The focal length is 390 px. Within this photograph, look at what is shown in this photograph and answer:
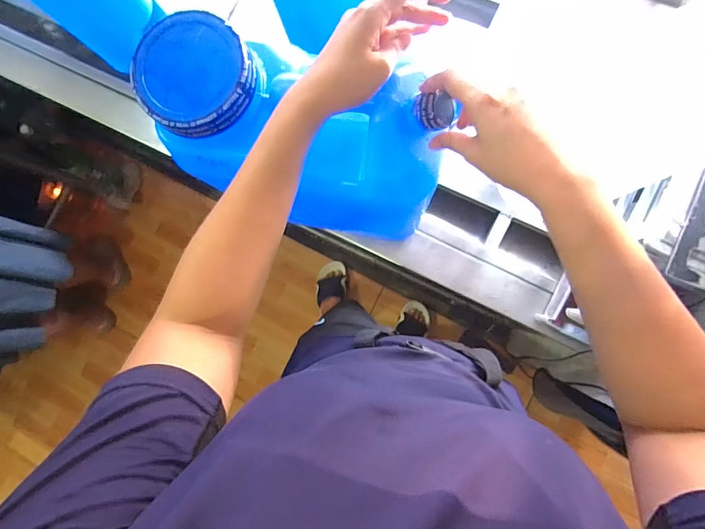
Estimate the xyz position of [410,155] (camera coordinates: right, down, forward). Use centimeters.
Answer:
(5.8, -10.9, 38.8)

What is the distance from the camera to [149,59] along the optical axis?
37.1cm

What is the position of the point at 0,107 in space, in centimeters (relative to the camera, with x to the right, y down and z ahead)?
(-111.7, -50.0, 121.3)

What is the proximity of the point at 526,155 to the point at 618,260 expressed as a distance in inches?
4.03

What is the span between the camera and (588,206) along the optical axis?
28.8 cm

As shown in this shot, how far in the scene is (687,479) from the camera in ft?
0.849

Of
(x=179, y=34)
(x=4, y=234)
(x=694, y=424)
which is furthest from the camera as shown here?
(x=4, y=234)

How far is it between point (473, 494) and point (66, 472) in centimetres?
20.9

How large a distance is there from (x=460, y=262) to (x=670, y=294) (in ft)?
1.521

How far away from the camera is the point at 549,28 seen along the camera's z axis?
0.750 metres

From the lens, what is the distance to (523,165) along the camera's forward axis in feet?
0.996

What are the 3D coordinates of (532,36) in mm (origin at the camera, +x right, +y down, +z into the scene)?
(351, -447, 763)

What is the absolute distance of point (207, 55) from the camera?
0.369m

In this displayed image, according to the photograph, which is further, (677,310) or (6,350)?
(6,350)

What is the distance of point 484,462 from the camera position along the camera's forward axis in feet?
0.702

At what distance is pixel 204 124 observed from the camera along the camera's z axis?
0.374 m

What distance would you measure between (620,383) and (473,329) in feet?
3.579

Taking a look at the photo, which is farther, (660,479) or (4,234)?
(4,234)

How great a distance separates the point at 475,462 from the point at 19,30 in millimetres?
1395

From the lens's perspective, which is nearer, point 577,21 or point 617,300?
point 617,300

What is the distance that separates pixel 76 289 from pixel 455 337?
137.4cm

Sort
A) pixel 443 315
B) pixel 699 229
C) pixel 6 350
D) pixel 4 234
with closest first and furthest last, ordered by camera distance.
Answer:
1. pixel 699 229
2. pixel 4 234
3. pixel 6 350
4. pixel 443 315

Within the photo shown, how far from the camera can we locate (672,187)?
0.528 m
